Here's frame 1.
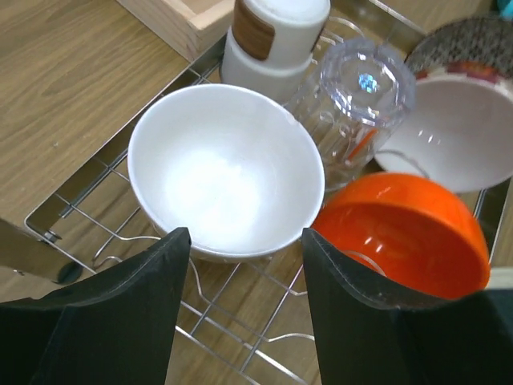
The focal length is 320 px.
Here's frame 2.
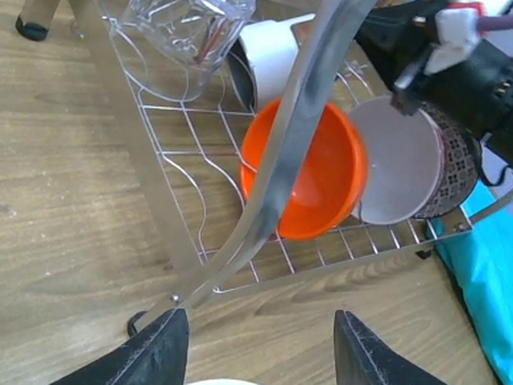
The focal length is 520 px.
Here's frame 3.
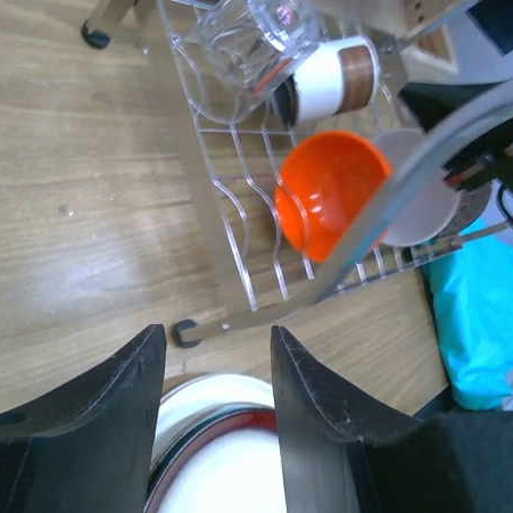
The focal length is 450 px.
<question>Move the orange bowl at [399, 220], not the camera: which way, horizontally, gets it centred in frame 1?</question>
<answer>Left.</answer>
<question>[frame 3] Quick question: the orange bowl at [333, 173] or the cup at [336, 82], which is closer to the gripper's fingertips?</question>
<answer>The orange bowl.</answer>
